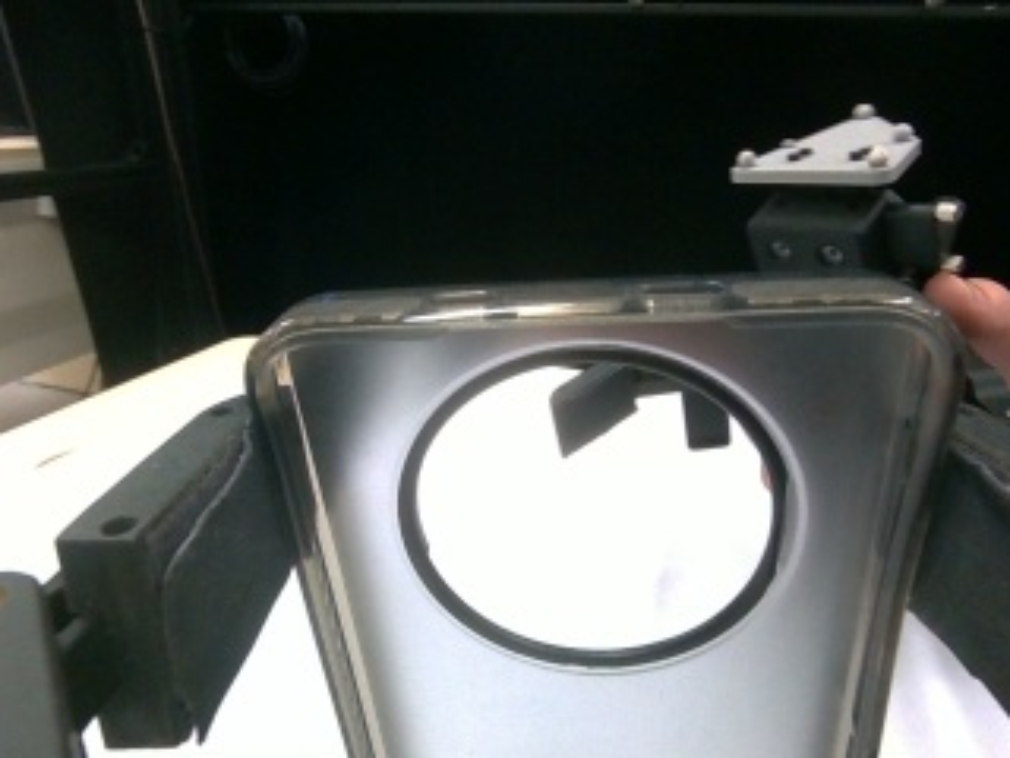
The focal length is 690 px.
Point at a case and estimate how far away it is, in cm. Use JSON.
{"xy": [819, 355], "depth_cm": 7.4}
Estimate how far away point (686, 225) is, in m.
1.234
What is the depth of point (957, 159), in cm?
103.4
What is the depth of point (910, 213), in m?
0.216
